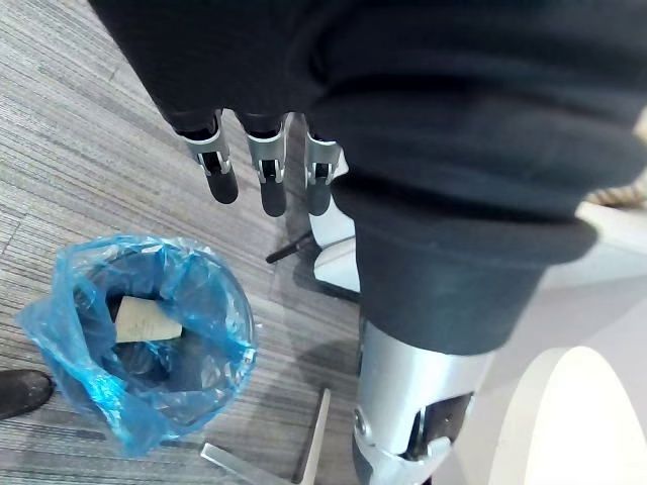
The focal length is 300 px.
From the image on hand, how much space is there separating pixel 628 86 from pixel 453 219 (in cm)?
2.8

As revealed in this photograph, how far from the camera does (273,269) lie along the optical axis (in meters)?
0.775

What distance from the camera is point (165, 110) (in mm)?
88

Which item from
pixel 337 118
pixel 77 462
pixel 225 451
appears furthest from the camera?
pixel 225 451

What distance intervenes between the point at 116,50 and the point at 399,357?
83.6cm

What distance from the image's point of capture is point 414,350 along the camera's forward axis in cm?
6.9

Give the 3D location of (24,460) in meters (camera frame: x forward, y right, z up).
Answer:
(0.447, -0.465, -0.315)

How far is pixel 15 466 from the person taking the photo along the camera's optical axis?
439 millimetres

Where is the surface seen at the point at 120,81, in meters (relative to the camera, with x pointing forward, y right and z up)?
(0.613, -0.425, 0.344)

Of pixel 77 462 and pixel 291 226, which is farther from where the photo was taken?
pixel 291 226

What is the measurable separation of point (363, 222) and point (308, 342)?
0.777 meters

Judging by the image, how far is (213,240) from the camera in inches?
26.96

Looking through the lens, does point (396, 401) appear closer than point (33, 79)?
Yes

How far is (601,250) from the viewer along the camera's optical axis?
1.680ft

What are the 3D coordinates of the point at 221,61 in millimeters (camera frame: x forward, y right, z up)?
(63, -23, 40)

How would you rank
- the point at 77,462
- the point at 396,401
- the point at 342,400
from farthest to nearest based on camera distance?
the point at 342,400 > the point at 77,462 > the point at 396,401

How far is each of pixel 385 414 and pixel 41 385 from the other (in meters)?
0.614

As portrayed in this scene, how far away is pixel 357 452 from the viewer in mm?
97

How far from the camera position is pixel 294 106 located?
0.072 meters

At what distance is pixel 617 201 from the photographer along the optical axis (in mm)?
608

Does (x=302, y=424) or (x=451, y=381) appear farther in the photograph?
(x=302, y=424)

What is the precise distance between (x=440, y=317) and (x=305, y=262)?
0.787m

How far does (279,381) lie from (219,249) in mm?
344
